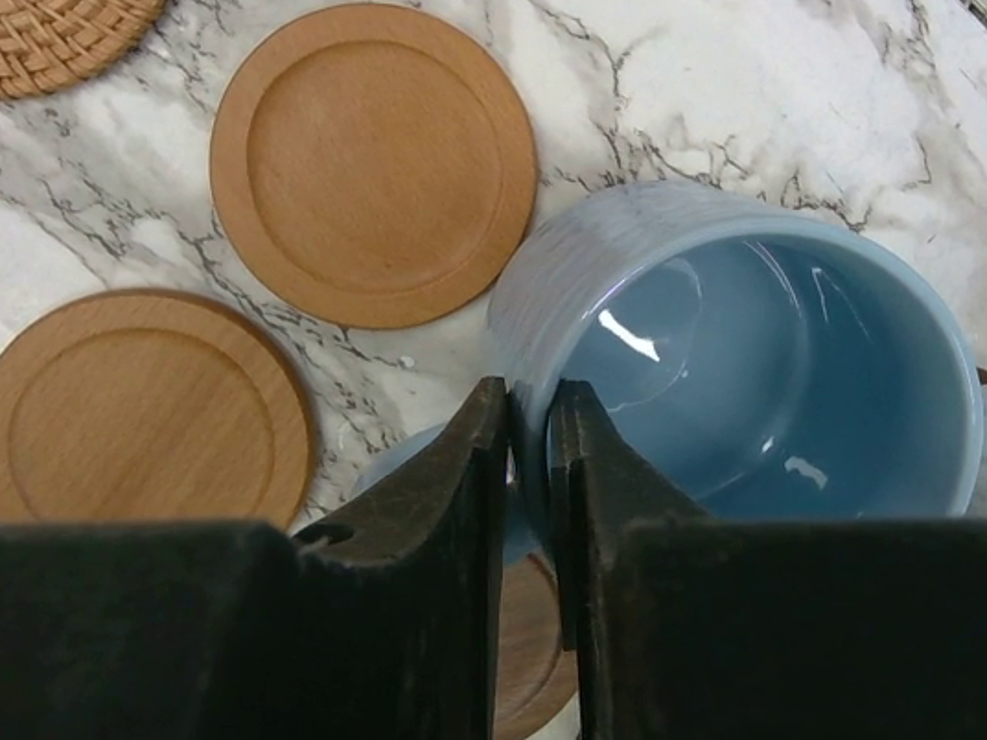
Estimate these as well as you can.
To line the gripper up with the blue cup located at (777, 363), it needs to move 6.9 centimeters right.
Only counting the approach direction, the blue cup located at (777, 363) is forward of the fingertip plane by 3.9 centimeters.
